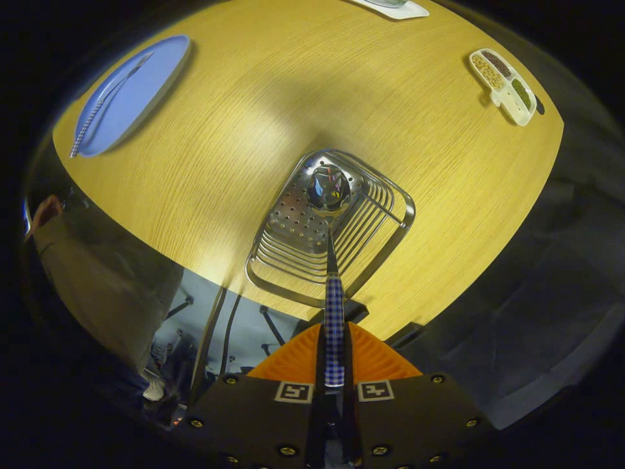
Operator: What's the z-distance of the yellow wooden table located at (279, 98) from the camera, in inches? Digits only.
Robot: 6.6
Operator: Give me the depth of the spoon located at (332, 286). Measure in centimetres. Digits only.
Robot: 15.2
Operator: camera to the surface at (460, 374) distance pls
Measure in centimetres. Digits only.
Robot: 37.5
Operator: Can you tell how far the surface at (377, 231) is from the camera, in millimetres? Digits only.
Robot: 234
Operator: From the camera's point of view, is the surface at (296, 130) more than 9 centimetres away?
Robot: yes
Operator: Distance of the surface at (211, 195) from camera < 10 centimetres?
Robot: no
